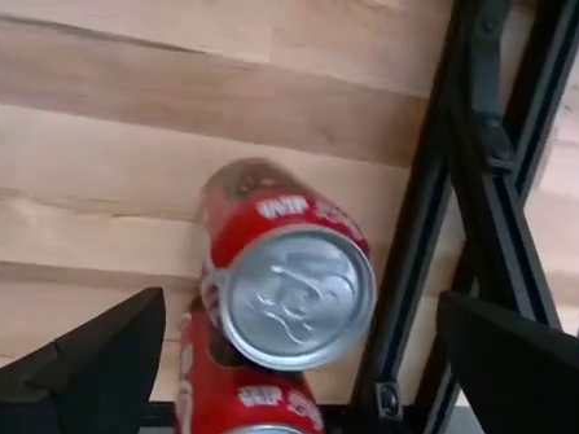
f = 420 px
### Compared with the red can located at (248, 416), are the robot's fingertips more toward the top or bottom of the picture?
The robot's fingertips are closer to the top edge than the red can located at (248, 416).

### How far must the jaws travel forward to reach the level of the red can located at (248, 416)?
About 32 mm, forward only.

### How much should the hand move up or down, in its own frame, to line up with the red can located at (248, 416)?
It's 69 mm down.

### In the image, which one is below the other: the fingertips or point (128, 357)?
Point (128, 357) appears below the fingertips in the image.

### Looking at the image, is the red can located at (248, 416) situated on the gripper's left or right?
That's left.

